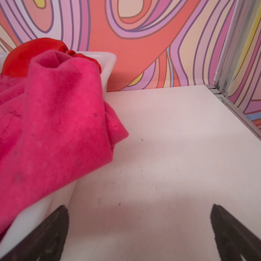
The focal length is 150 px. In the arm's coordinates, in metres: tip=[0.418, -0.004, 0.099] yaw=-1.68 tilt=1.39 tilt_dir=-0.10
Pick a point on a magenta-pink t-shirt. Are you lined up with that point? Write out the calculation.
Magenta-pink t-shirt: pixel (10, 133)
Spot straight below the gripper: (140, 259)
Gap right in the picture ~ -0.105 m
Gap up in the picture ~ 0.055 m
Picture right, in the arm's axes = (cos(yaw), sin(yaw)) = (cos(-1.68), sin(-1.68)) = (-0.109, -0.994)
Picture up, in the arm's axes = (-sin(yaw), cos(yaw)) = (0.994, -0.109)
Move = gap right * picture right + gap up * picture up = -0.105 * (-0.109, -0.994) + 0.055 * (0.994, -0.109) = (0.066, 0.098) m
Target = tip + move = (0.418, -0.004) + (0.066, 0.098) = (0.484, 0.094) m
Length of the move = sqrt(0.066**2 + 0.098**2) = 0.118 m
Lined up (within 0.02 m)? 0.118 >= 0.02, so no
